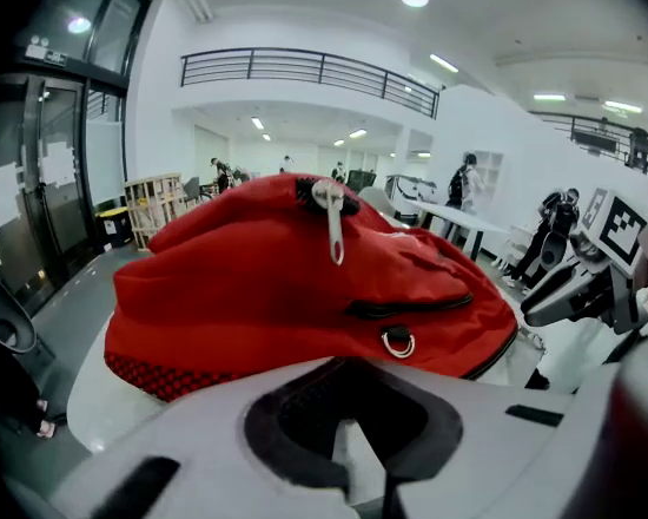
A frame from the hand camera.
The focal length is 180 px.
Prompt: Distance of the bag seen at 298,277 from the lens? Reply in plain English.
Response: The bag seen at 298,277 appears at a camera distance of 8.8 cm.

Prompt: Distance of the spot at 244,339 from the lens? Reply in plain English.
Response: The spot at 244,339 appears at a camera distance of 8.9 cm.

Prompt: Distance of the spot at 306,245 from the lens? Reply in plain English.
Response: The spot at 306,245 appears at a camera distance of 8.5 cm.

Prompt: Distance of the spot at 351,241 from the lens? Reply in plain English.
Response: The spot at 351,241 appears at a camera distance of 10.4 cm.

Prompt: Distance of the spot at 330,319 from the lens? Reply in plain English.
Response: The spot at 330,319 appears at a camera distance of 10.7 cm.

